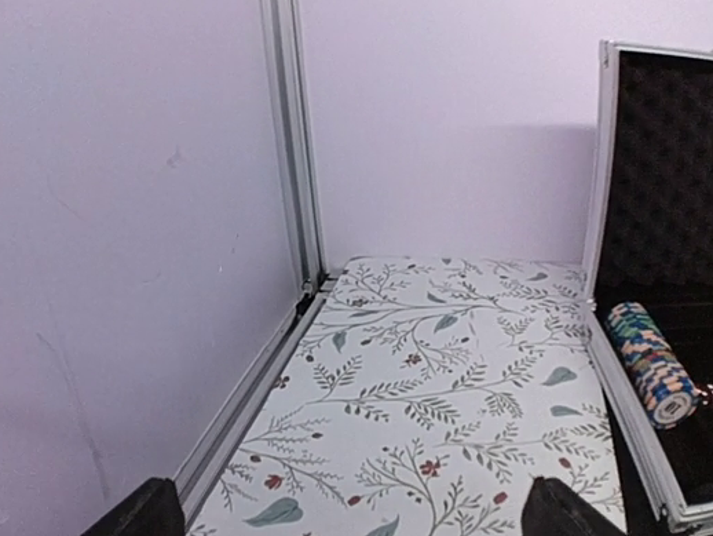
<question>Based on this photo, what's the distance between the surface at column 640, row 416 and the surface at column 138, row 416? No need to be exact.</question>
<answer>33 cm.</answer>
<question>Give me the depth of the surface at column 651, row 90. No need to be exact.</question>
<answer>27 cm.</answer>
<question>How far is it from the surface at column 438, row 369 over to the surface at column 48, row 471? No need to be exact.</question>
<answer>28 cm.</answer>
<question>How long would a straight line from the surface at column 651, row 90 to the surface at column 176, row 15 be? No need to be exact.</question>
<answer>35 cm.</answer>
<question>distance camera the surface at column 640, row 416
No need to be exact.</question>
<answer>24 cm.</answer>
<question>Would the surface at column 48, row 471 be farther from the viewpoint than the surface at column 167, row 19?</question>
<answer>No.</answer>
